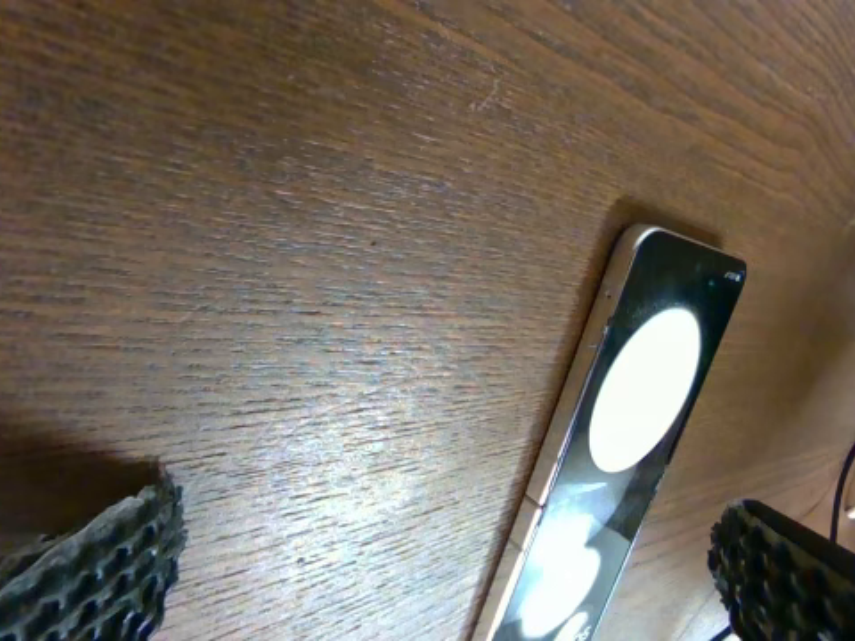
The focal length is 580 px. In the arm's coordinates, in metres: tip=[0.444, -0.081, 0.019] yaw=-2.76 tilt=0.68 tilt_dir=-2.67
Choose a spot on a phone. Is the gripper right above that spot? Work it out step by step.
Phone: at (674, 282)
Spot straight below the gripper: (353, 436)
Gap right in the picture ≈ 0.099 m
Gap up in the picture ≈ 0.016 m
Picture right, in the arm's axes = (cos(yaw), sin(yaw)) = (cos(-2.76), sin(-2.76)) = (-0.928, -0.372)
Picture up, in the arm's axes = (-sin(yaw), cos(yaw)) = (0.372, -0.928)
Move = gap right · picture right + gap up · picture up = 0.099 · (-0.928, -0.372) + 0.016 · (0.372, -0.928) = (-0.086, -0.052) m
Goal = tip + move = (0.444, -0.081) + (-0.086, -0.052) = (0.358, -0.133) m
Length of the move = √((-0.086)² + (-0.052)²) = 0.100 m
Lined up (within 0.02 m)? 0.100 ≥ 0.02, so no
